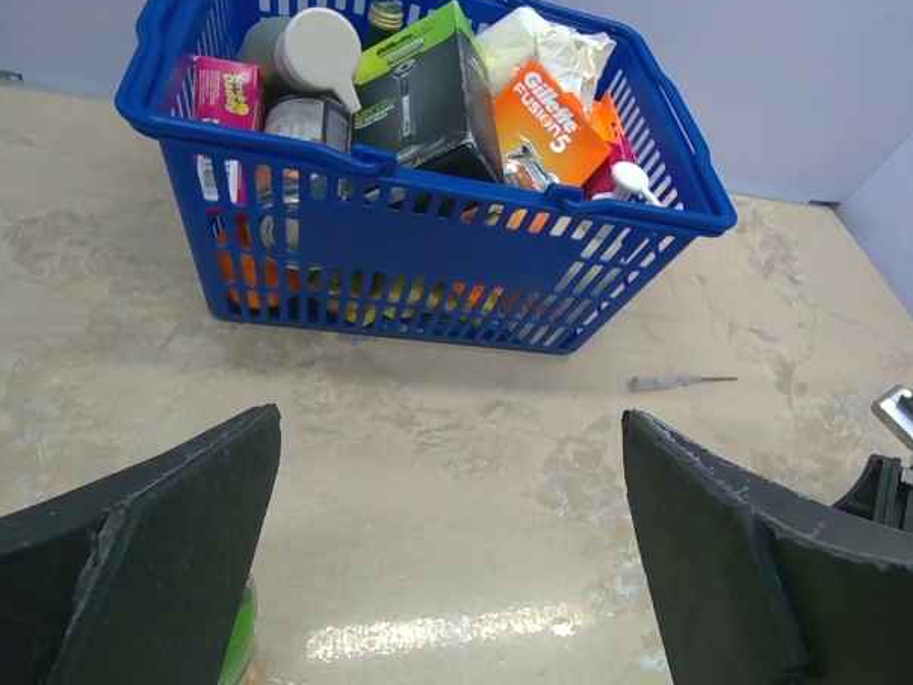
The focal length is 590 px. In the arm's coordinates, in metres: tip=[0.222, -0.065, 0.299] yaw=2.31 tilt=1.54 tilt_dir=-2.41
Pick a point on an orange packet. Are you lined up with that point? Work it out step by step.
Orange packet: at (543, 124)
Going straight down, the gripper lands at: (336, 656)
Gap right in the image ≈ 0.093 m
Gap up in the image ≈ 0.353 m
Image right, in the arm's axes = (cos(yaw), sin(yaw)) = (cos(2.31), sin(2.31)) = (-0.674, 0.739)
Image up, in the arm's axes = (-sin(yaw), cos(yaw)) = (-0.739, -0.674)
Move = gap right × image right + gap up × image up = 0.093 × (-0.674, 0.739) + 0.353 × (-0.739, -0.674) = (-0.324, -0.169) m
New position = tip + move = (0.222, -0.065) + (-0.324, -0.169) = (-0.102, -0.234) m
Length of the move = √((-0.324)² + (-0.169)²) = 0.365 m
Lined up (within 0.02 m)? 0.365 ≥ 0.02, so no
